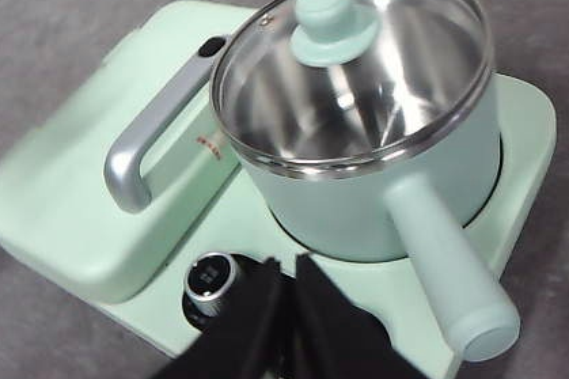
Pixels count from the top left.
1. Along the approach direction, how far must the gripper still advance to reach the chrome handle located at (125, 182)?
About 23.4 centimetres.
2. For the next grasp on the chrome handle located at (125, 182), shift left or shift right?
Left.
